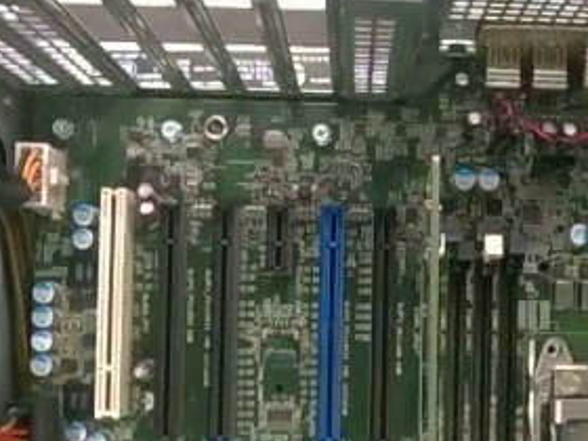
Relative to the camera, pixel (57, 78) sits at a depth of 31.7cm.
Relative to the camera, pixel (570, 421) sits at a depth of 30.5cm.
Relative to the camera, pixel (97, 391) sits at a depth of 30.9cm.
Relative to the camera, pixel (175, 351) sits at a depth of 31.6cm.
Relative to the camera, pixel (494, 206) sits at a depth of 32.0cm.
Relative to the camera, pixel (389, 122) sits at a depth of 32.7cm.
